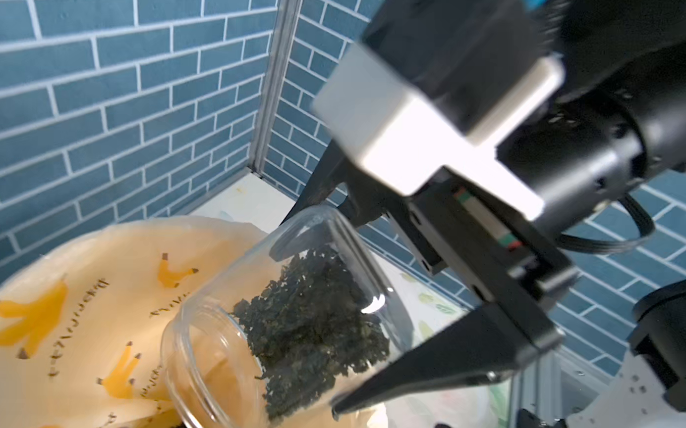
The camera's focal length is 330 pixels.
(1) how far is the spot at pixel column 71, row 84 from the spot at pixel column 77, row 398 in real life
I need it in centimeters. Reply in plain English.
Solution: The 3D distance between the spot at pixel column 77, row 398 and the spot at pixel column 71, row 84 comes to 34 centimeters.
(2) Roughly how far is the spot at pixel column 21, row 259 from the spot at pixel column 522, row 364 in the actual scene in centimeters? Reply in plain English.
Solution: The spot at pixel column 21, row 259 and the spot at pixel column 522, row 364 sit about 57 centimeters from each other.
(3) Given 9.4 centimeters, is the spot at pixel column 77, row 398 nearer the camera than that? Reply YES or NO.
Solution: NO.
(4) Which has the larger distance to the camera, the spot at pixel column 522, row 364 or the spot at pixel column 658, row 372? Reply in plain English.
Solution: Between the spot at pixel column 522, row 364 and the spot at pixel column 658, row 372, the one lying at greater depth is the spot at pixel column 658, row 372.
(5) So how far away from us is the spot at pixel column 71, row 84 in this picture in centimeters? Reply in plain English.
Solution: The camera's distance to the spot at pixel column 71, row 84 comes out to 36 centimeters.
(6) Which of the spot at pixel column 323, row 222 and the spot at pixel column 77, row 94 is the camera farther from? Reply in plain English.
Solution: Between the spot at pixel column 77, row 94 and the spot at pixel column 323, row 222, the one that lies farther from the camera is the spot at pixel column 77, row 94.
(7) Quick one: depth of the spot at pixel column 21, row 259 in centimeters? Reply in plain English.
Solution: Looking through the camera, the spot at pixel column 21, row 259 is about 38 centimeters away.
(8) Measure how far the spot at pixel column 323, row 222 and the spot at pixel column 77, row 94 are from each other. I need it in centimeters. Reply in plain English.
Solution: A string stretched from the spot at pixel column 323, row 222 to the spot at pixel column 77, row 94 would measure 41 centimeters.
